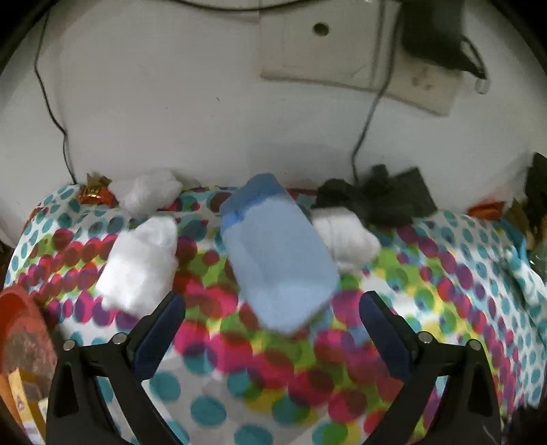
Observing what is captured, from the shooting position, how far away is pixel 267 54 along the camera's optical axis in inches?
4.41

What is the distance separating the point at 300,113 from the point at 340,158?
59mm

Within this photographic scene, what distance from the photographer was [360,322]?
13.7 centimetres

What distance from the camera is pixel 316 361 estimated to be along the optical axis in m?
0.121

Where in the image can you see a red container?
(21, 325)

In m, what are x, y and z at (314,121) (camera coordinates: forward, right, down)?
(0.158, 0.035, -0.093)

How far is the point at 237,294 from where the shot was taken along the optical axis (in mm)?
151

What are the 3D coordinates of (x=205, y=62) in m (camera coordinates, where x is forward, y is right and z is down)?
(0.118, -0.052, -0.132)

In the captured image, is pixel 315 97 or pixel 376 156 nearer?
pixel 315 97

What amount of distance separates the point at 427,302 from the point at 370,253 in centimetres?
8.5

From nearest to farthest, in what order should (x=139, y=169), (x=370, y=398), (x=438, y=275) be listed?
(x=370, y=398) → (x=438, y=275) → (x=139, y=169)

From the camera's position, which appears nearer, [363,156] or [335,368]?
[335,368]

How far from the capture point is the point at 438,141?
147 mm

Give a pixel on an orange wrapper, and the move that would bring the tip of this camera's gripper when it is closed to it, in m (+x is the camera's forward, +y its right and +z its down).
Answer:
[94, 196], offset (0.071, -0.234, -0.082)

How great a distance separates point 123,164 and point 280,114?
18.9cm

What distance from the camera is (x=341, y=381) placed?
11.1 centimetres

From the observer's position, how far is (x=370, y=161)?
0.182 meters

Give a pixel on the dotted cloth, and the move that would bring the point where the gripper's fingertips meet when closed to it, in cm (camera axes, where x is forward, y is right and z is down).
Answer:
(427, 291), offset (1.7, 14.1, 1.9)

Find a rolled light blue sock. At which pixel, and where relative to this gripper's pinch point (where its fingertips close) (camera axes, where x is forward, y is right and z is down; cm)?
[276,253], offset (-0.9, 0.2, -2.2)

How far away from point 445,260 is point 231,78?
0.868 ft

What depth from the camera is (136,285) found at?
0.109 metres
